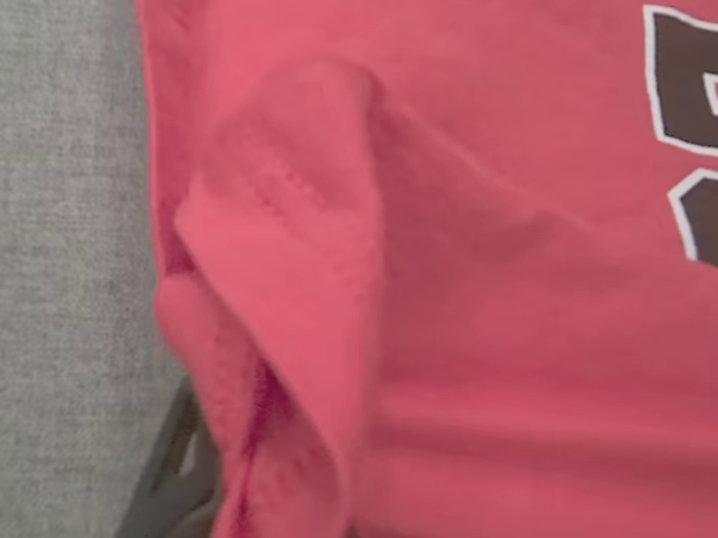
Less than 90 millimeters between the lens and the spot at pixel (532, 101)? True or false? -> False.
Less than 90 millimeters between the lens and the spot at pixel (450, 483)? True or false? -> False.
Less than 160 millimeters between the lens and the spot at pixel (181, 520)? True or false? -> True.
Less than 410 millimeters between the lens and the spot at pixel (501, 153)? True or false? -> True.
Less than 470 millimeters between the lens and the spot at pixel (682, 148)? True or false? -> True.
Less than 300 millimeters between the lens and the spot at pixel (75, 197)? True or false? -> True.
